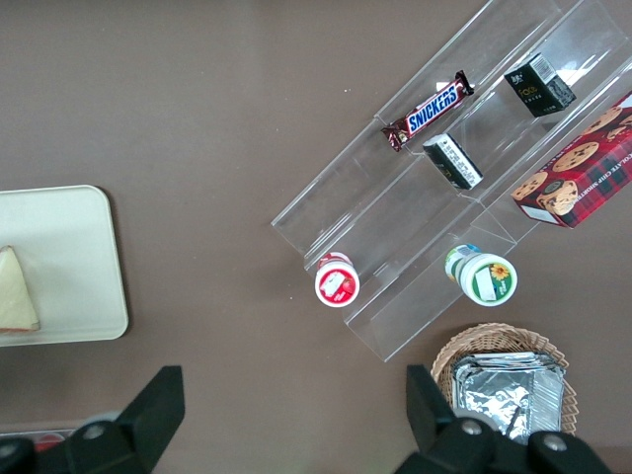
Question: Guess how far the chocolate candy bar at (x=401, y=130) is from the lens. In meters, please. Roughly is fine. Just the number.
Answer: 0.51

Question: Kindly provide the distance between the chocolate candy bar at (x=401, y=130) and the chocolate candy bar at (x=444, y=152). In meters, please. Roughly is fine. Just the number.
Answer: 0.09

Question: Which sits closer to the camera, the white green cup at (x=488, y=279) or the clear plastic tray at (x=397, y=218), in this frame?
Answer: white green cup

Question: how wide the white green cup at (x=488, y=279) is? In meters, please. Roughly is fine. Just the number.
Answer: 0.05

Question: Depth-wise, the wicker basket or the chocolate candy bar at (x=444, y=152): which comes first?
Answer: chocolate candy bar

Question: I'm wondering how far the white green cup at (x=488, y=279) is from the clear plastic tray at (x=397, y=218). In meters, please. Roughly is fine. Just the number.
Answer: 0.25

